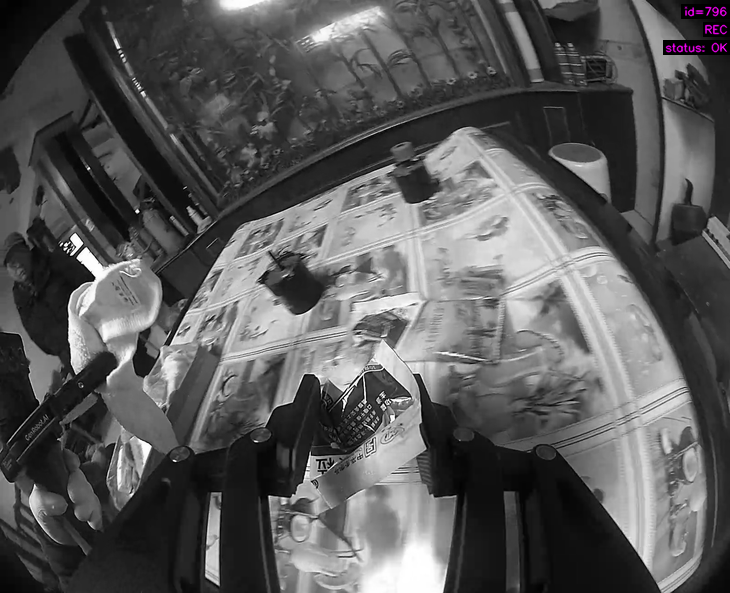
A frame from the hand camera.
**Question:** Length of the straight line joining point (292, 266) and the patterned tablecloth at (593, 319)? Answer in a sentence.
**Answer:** The direct distance between point (292, 266) and the patterned tablecloth at (593, 319) works out to 31.7 centimetres.

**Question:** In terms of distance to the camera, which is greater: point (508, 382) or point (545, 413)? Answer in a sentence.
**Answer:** Between point (508, 382) and point (545, 413), the one lying at greater depth is point (508, 382).

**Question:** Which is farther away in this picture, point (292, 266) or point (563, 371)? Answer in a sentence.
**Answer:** In terms of distance to the camera, between point (292, 266) and point (563, 371) the larger belongs to point (292, 266).

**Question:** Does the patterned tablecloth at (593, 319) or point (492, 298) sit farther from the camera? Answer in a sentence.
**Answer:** Measured from the camera, the farther of the patterned tablecloth at (593, 319) and point (492, 298) is point (492, 298).

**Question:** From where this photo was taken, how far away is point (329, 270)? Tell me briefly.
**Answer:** Along the camera's viewing axis, point (329, 270) is 39.7 centimetres out.

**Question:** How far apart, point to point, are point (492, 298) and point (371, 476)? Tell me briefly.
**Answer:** The distance from point (492, 298) to point (371, 476) is 19.3 centimetres.

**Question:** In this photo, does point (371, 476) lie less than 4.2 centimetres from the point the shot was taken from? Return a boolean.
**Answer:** false

